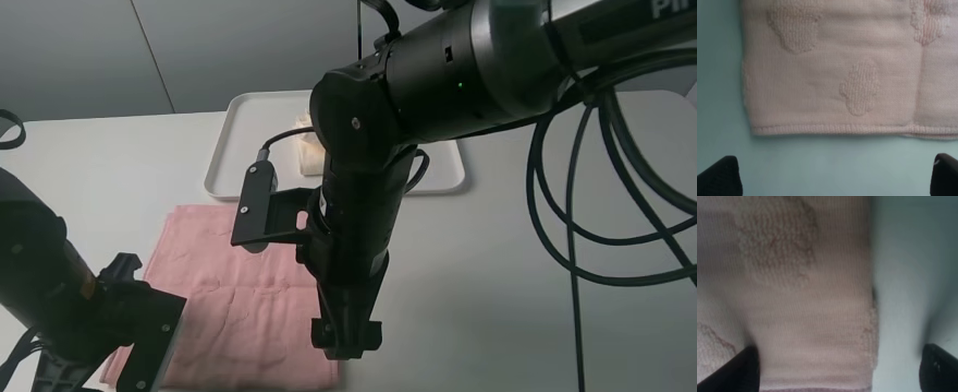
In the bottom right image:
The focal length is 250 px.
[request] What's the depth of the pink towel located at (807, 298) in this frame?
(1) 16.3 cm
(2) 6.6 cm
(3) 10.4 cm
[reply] 3
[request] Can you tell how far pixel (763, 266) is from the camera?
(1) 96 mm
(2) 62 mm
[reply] 1
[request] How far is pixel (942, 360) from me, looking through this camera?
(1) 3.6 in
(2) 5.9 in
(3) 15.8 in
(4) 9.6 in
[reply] 1
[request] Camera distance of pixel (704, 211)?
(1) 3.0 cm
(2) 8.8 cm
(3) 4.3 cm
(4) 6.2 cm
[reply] 2
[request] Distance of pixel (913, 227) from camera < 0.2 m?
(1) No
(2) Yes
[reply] 2
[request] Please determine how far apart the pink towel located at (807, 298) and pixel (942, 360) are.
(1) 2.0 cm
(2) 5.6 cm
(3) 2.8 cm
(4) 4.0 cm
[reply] 2
